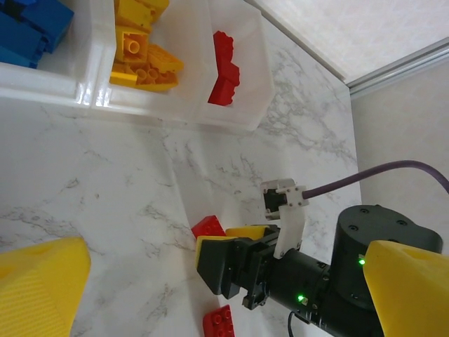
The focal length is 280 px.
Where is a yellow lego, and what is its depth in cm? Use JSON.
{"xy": [161, 60], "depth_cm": 32.5}
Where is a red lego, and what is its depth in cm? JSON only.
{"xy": [217, 322], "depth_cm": 31.9}
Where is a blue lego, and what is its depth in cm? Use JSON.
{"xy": [49, 17], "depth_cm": 26.3}
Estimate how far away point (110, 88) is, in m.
0.273
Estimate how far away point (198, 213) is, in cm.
36.5
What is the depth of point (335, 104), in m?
0.712
